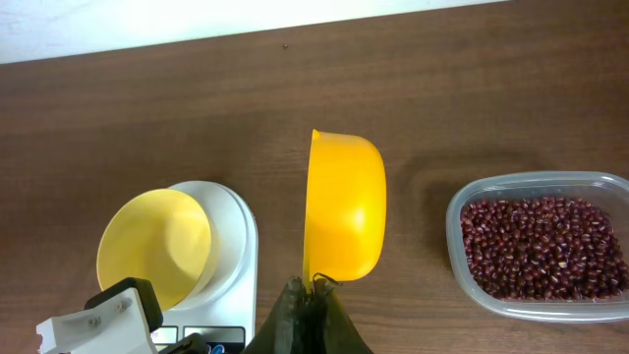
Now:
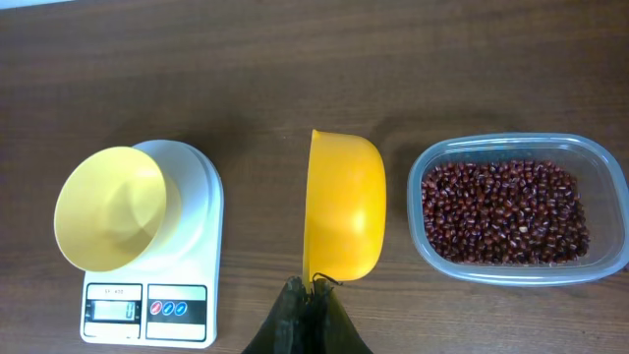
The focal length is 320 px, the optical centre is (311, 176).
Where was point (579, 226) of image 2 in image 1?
[617, 261]
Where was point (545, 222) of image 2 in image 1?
[584, 257]
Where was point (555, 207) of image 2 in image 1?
[591, 242]
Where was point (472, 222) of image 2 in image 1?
[510, 258]
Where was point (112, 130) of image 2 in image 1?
[145, 170]
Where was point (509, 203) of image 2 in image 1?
[545, 238]
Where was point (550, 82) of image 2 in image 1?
[567, 121]
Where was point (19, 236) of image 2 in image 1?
[49, 277]
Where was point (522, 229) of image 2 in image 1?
[561, 264]
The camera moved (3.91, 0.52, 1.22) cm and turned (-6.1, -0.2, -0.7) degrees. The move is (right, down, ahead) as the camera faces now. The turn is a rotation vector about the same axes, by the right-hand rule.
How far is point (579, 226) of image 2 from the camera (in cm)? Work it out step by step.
Match in image 1: (617, 261)
Lens distortion: small
Without the rotation = (617, 261) rotated by (6.1, 0.2, 0.7) degrees = (611, 229)
Parallax in x = 611 − 579 = 32 px
Pixels from centre = 611 − 311 = 300 px
Depth = (focal length × move right − pixels from centre × move ahead) / parallax = (320 × 3.91 − 300 × 1.22) / 32 = (1251.2 − 366) / 32 = 885.2 / 32 = 27.7 cm
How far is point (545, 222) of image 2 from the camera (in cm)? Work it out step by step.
Match in image 1: (584, 257)
Lens distortion: small
Without the rotation = (584, 257) rotated by (6.1, 0.2, 0.7) degrees = (579, 225)
Parallax in x = 579 − 545 = 34 px
Pixels from centre = 579 − 311 = 268 px
Depth = (focal length × move right − pixels from centre × move ahead) / parallax = (320 × 3.91 − 268 × 1.22) / 34 = (1251.2 − 326.96) / 34 = 924.24 / 34 = 27.2 cm
